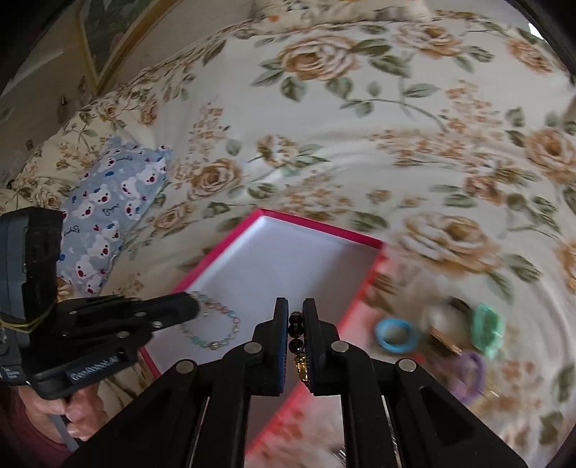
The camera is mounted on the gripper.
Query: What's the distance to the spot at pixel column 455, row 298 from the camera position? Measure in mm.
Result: Depth: 184 millimetres.
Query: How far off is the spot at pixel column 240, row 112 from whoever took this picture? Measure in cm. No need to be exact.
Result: 45 centimetres or so.
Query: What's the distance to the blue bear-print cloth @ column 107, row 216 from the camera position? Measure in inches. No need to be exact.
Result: Looks like 18 inches.
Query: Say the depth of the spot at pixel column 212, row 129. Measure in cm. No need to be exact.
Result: Somewhere near 50 centimetres.
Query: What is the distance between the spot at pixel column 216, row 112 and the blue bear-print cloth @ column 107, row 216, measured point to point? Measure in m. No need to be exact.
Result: Somewhere around 0.42 metres.
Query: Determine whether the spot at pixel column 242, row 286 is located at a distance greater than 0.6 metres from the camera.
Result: Nope
